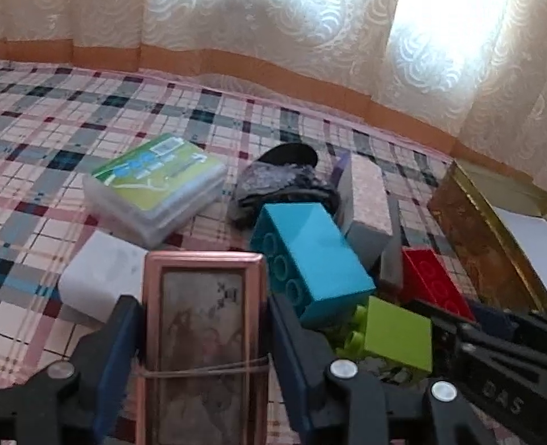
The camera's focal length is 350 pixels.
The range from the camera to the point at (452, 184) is 28.4 cm.
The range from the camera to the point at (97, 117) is 26.0 cm.
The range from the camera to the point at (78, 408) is 6.1 cm.
